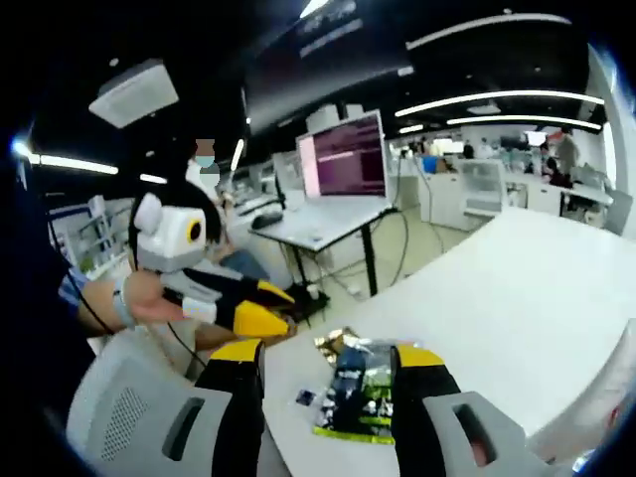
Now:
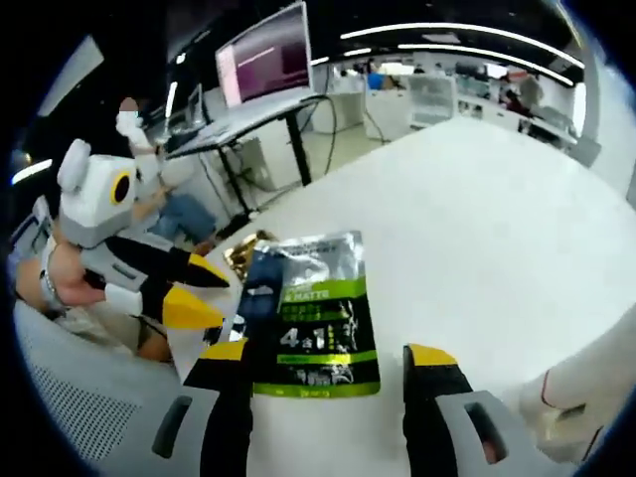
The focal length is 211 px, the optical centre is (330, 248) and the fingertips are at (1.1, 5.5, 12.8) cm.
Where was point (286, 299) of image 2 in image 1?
[368, 382]
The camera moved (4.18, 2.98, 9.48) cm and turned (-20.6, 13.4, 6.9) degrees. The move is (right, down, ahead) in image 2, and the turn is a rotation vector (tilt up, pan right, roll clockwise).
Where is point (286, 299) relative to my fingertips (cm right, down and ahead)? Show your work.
Match in image 1: (368, 382)
Lens distortion: too large to triangulate
Depth by eye ≈ 17.8 cm
Right of the camera ≈ -3.8 cm
Down from the camera ≈ 4.5 cm
Offset = (right, down, depth) - fingertips = (-3.8, 4.5, 17.8) - (1.1, 5.5, 12.8) = (-4.9, -1.0, 5.0) cm
Between the fingers? no
